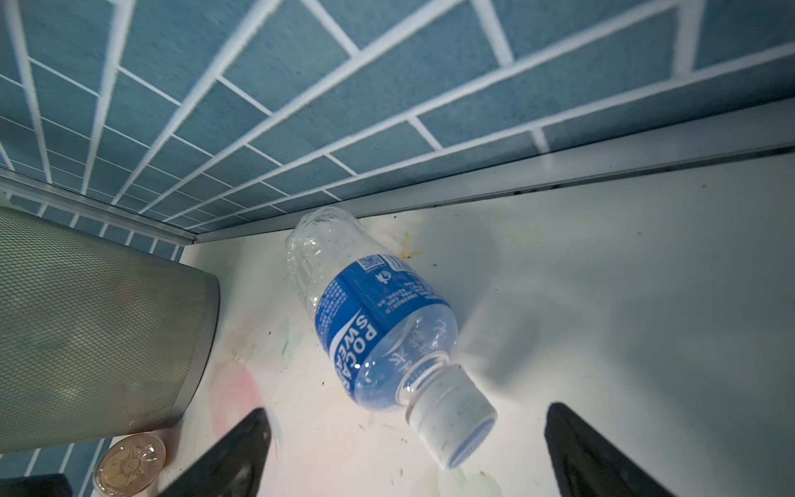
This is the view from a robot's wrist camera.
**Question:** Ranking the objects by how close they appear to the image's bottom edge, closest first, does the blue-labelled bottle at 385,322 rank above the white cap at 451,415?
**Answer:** no

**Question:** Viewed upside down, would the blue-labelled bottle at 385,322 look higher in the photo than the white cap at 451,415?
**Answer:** no

